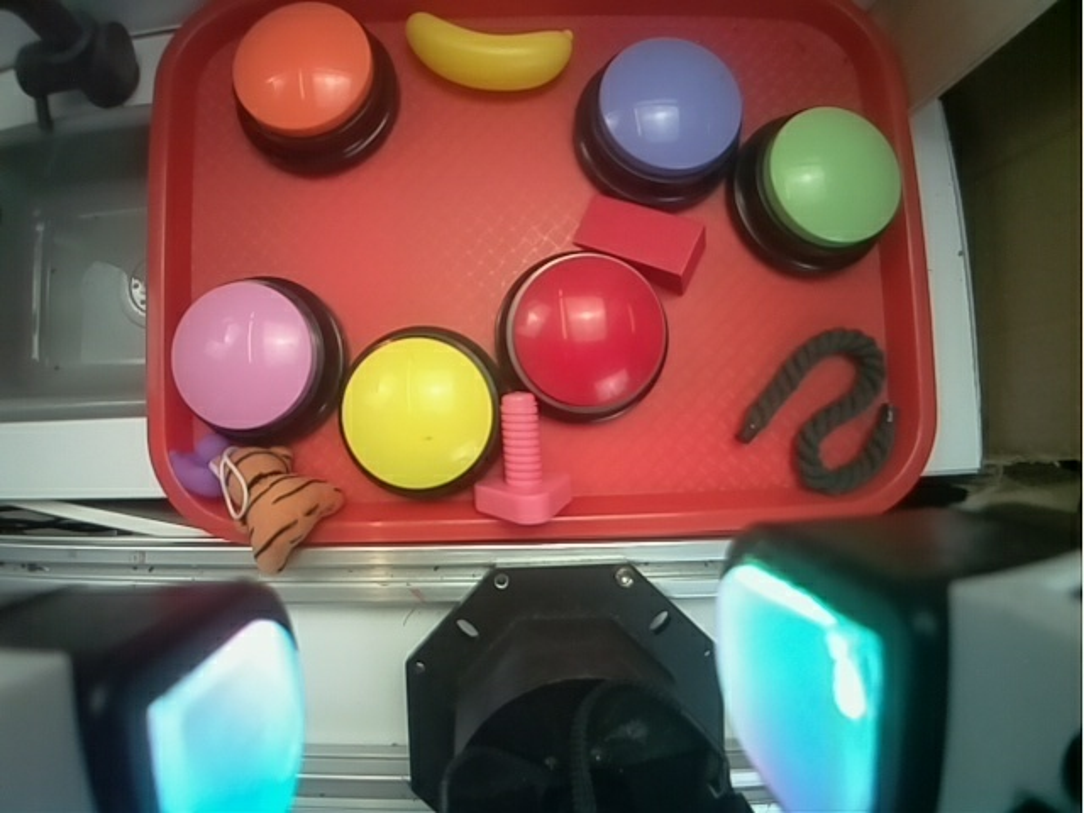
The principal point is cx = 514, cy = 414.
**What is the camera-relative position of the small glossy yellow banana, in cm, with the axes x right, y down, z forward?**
(-1.3, -18.6, 27.7)

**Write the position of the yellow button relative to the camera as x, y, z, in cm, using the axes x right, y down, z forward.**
(-4.5, -0.3, 26.2)

